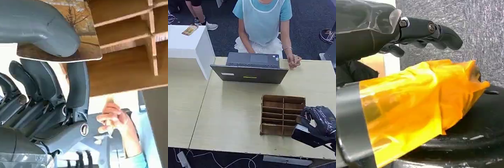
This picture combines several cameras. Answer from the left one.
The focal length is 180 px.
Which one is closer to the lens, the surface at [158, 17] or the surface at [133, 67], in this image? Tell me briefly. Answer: The surface at [158, 17] is in front.
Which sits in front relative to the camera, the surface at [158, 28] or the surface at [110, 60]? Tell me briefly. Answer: I'd say the surface at [158, 28].
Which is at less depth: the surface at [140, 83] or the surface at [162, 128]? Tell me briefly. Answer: The nearer one is the surface at [140, 83].
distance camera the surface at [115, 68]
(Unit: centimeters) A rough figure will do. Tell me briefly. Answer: It's about 24 centimetres away.
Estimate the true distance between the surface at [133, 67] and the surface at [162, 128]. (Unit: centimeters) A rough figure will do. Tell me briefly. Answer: Looks like 12 centimetres.
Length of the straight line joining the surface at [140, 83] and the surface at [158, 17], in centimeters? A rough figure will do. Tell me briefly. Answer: ~7 centimetres
